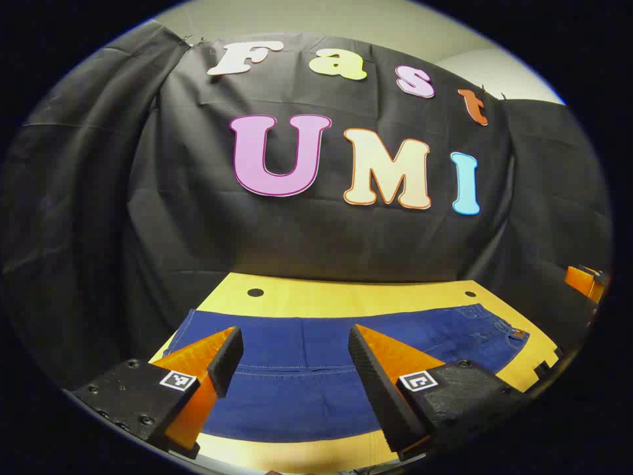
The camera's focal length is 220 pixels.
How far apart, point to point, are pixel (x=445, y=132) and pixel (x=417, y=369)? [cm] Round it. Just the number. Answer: 91
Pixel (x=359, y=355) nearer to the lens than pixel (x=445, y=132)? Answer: Yes.
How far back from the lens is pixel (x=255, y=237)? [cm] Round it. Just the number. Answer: 68
